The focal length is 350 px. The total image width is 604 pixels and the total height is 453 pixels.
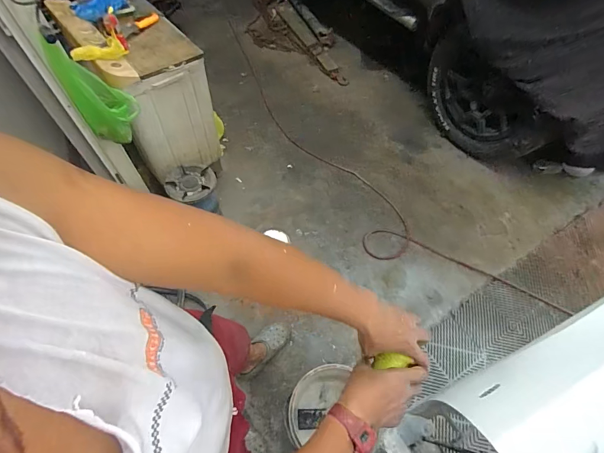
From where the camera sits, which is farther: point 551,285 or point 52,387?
point 551,285

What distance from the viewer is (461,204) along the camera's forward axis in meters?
1.99

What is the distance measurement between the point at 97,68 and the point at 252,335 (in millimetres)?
1182

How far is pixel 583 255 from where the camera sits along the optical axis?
178.5 cm

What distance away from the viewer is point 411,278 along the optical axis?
5.724 ft

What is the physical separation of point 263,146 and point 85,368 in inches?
79.14

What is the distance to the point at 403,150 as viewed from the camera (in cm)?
215.1

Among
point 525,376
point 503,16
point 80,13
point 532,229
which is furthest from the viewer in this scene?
point 532,229

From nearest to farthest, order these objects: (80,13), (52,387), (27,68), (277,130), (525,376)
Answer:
(52,387)
(525,376)
(27,68)
(80,13)
(277,130)

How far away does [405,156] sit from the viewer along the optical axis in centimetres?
213.7

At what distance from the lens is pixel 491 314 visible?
1619 mm

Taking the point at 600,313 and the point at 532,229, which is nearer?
the point at 600,313

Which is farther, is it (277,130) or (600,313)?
(277,130)

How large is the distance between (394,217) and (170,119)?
1.23 m

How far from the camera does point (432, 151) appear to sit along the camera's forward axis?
87.15 inches

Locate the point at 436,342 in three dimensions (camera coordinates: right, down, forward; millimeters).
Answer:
(606, 519, 1580)

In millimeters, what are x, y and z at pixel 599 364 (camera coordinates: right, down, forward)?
(556, 258, 658)

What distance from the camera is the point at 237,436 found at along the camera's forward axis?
753 mm

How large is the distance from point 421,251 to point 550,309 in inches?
24.02

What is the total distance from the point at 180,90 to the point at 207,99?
0.26m

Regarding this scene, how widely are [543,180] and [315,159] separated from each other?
4.443 feet

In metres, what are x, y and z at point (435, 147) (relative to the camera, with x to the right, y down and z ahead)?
(0.842, -0.498, 2.216)

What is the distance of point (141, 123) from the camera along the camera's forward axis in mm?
1405
